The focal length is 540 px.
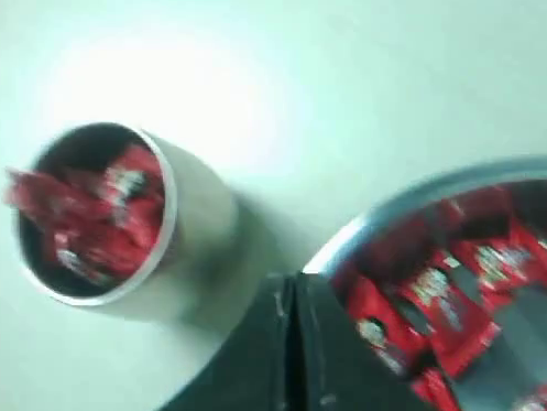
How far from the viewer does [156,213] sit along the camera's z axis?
0.214 meters

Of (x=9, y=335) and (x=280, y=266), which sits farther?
(x=9, y=335)

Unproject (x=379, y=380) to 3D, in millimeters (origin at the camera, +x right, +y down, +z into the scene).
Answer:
(15, 24, 78)

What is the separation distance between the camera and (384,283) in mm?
223

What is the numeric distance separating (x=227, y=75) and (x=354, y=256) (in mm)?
129

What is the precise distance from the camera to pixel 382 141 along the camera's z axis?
0.251m

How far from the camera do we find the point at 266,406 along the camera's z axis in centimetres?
7.1

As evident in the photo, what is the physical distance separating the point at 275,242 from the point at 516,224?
4.19 inches

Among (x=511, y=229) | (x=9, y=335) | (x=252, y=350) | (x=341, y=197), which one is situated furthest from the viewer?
(x=9, y=335)

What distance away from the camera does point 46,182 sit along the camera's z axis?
8.44 inches

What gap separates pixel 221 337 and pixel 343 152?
10.4 cm

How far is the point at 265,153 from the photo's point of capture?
270 mm

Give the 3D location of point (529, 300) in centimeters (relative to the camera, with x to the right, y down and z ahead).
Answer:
(10.2, 3.8, 21.6)

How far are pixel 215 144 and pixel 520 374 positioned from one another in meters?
0.172

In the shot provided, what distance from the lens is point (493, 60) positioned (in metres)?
0.241

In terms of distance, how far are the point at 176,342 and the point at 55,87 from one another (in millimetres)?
167

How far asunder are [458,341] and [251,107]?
0.147 meters

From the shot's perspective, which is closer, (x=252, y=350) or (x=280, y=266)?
(x=252, y=350)

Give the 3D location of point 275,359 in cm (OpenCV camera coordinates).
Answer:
(0.0, 2.3, 8.3)

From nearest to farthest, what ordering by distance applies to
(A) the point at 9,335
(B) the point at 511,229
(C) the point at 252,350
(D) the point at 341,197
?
1. (C) the point at 252,350
2. (B) the point at 511,229
3. (D) the point at 341,197
4. (A) the point at 9,335

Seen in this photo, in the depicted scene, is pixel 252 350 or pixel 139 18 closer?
pixel 252 350

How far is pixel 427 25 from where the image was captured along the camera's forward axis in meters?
0.254

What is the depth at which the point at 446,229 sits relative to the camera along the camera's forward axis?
0.719 ft
